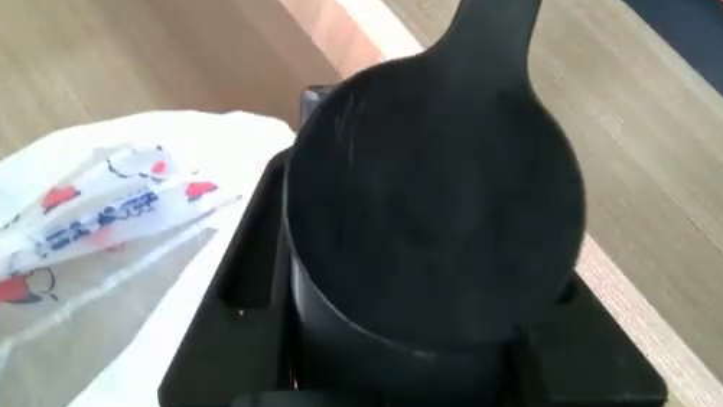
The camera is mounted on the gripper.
<question>Out of pixel <183, 61> and pixel <674, 321>, which one is the farther away?</question>
<answer>pixel <183, 61></answer>
<question>Find the distance between pixel <570, 111> and the camera.</question>
<answer>28.2 cm</answer>
<question>Is pixel <172, 214> further back in the scene than pixel <715, 368>? Answer yes or no.</question>
<answer>yes</answer>
<question>Pixel <423, 10> is it farther from camera than pixel <162, 6>? Answer yes or no.</question>
<answer>no</answer>
<question>How far is pixel <162, 6> to pixel <183, 61>?</question>
<answer>8.1 cm</answer>
